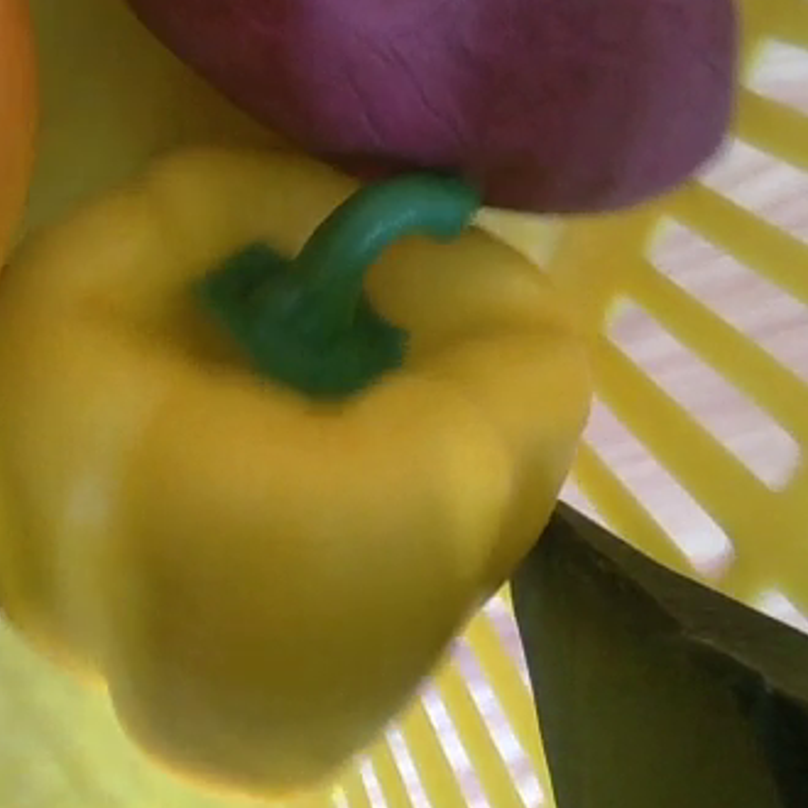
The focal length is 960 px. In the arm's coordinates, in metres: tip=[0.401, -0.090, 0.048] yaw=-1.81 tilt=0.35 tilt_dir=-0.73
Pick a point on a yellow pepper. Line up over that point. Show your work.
Yellow pepper: pixel (250, 468)
Spot straight below the gripper: (255, 501)
Error right in the image ≈ -0.005 m
Error up in the image ≈ 0.036 m
Image right, in the arm's axes = (cos(yaw), sin(yaw)) = (cos(-1.81), sin(-1.81)) = (-0.237, -0.972)
Image up, in the arm's axes = (-sin(yaw), cos(yaw)) = (0.972, -0.237)
Move = error right × image right + error up × image up = -0.005 × (-0.237, -0.972) + 0.036 × (0.972, -0.237) = (0.036, -0.004) m
Goal = tip + move = (0.401, -0.090) + (0.036, -0.004) = (0.437, -0.094) m
Length of the move = √(0.036² + (-0.004)²) = 0.036 m
Lined up before moving (within 0.02 m)? 0.036 ≥ 0.02, so no
